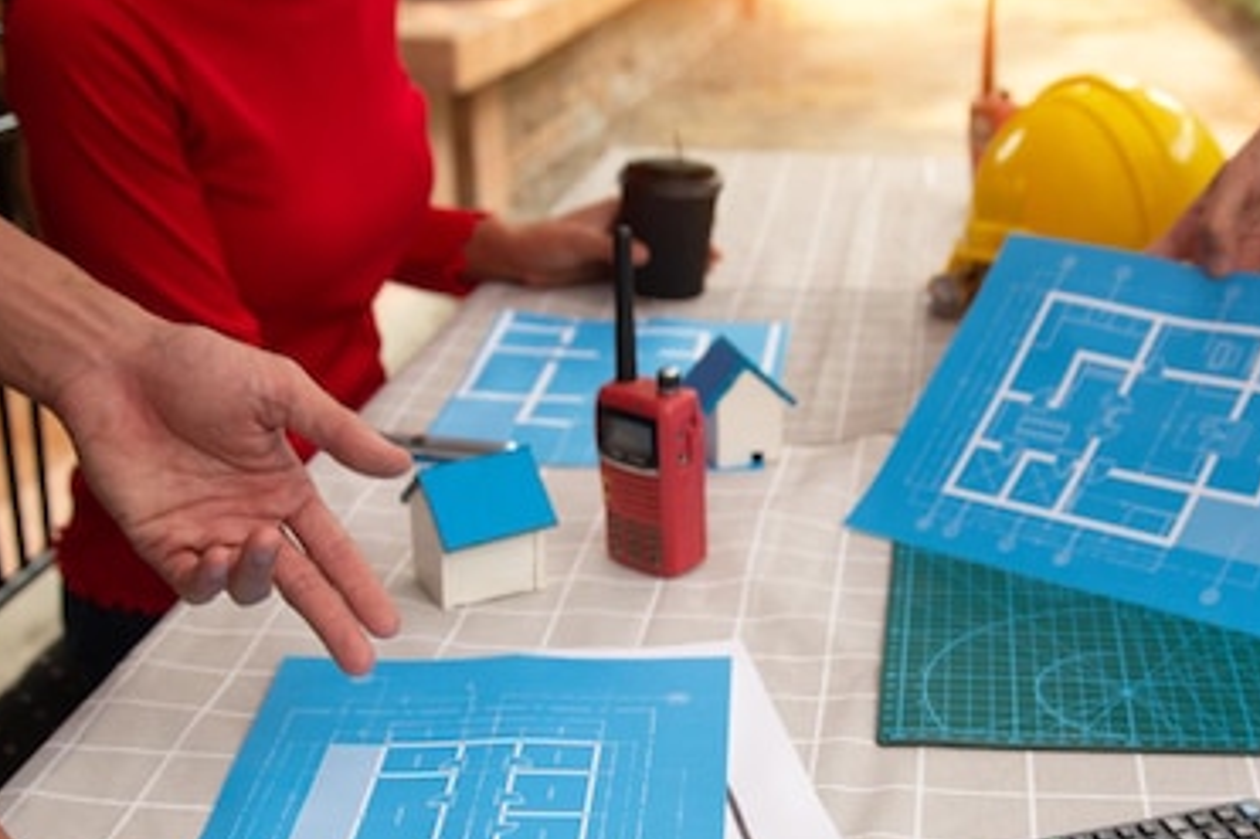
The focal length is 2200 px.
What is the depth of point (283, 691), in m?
1.02
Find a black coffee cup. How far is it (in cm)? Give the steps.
Pixel: (670, 222)
Edge pixels: (667, 157), (674, 297)
Span in pixels = √((674 - 667)² + (297 - 157)²) = 140 px
Actual span ≈ 9.3 cm
Depth = focal length × actual span / span in pixels = 2200 × 9.3 / 140 = 146.1 cm
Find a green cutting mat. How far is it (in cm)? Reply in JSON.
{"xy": [1098, 677], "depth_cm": 101.9}
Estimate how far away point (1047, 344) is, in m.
1.19
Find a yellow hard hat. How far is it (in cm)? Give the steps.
Pixel: (1085, 174)
Edge pixels: (935, 283), (1203, 123)
Span in pixels = √((1203 - 935)² + (283 - 123)²) = 312 px
Actual span ≈ 19.7 cm
Depth = focal length × actual span / span in pixels = 2200 × 19.7 / 312 = 138.9 cm
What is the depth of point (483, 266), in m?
1.53
